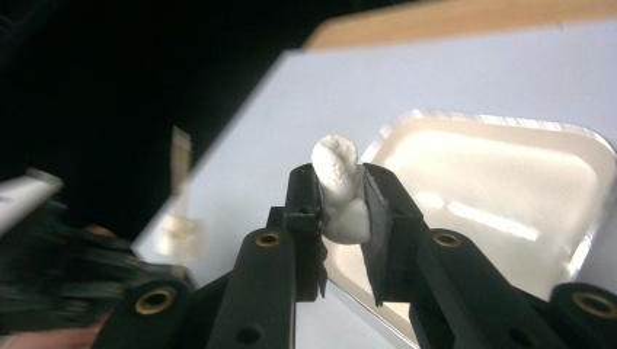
Query: Camera distance of the spot at <530, 266>? Tell me briefly.
Result: Close to 0.168 m.
Query: what's the real distance the spot at <105, 249> to the spot at <365, 124>
Tell me briefly.
Result: Around 0.249 m.
Query: What depth does the camera see the spot at <405, 229> at? Answer in a sentence.
Result: I'd estimate 0.074 m.
Query: Which is nearer in depth, the spot at <365, 124> or the spot at <105, 249>? Tell me briefly.
Result: Going with the spot at <105, 249>.
